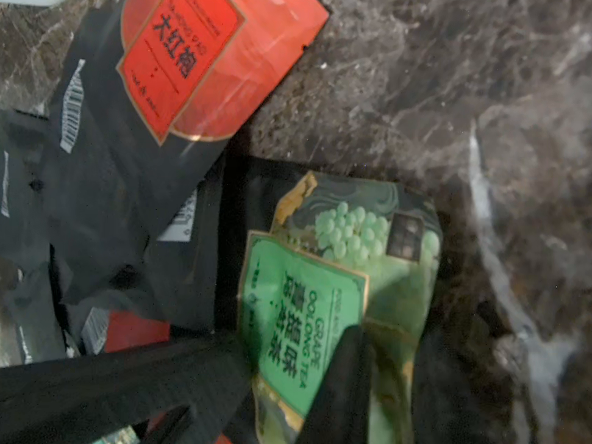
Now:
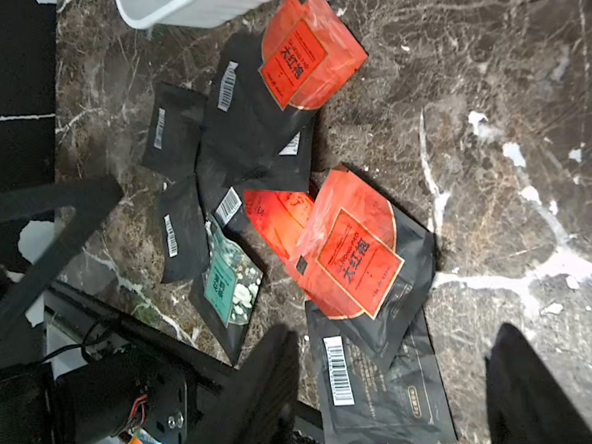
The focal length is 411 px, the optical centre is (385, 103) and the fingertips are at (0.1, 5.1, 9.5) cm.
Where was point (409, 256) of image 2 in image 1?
out of view
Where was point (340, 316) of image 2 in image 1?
out of view
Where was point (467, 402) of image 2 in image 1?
out of view
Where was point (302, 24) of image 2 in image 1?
out of view
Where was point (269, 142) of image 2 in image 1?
[138, 214]
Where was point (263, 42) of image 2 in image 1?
[124, 13]
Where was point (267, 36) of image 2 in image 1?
[131, 1]
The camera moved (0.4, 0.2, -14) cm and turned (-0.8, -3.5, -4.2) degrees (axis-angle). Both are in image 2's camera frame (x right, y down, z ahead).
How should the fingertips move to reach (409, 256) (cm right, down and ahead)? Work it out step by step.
Match in image 1: out of view, so can't triangulate
Depth by eye ≈ 22.8 cm
Right of the camera ≈ 1.3 cm
Down from the camera ≈ 7.9 cm
From the fingertips = (right, down, depth) − fingertips = (1.3, 7.9, 22.8) − (0.1, 5.1, 9.5) = (1.2, 2.8, 13.3) cm
Would closing now pinch that exact spot? no
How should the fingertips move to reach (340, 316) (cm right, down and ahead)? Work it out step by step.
Match in image 1: out of view, so can't triangulate
Depth by eye ≈ 24.8 cm
Right of the camera ≈ -2.7 cm
Down from the camera ≈ 11.9 cm
From the fingertips = (right, down, depth) − fingertips = (-2.7, 11.9, 24.8) − (0.1, 5.1, 9.5) = (-2.8, 6.8, 15.3) cm
Would closing now pinch that exact spot? no
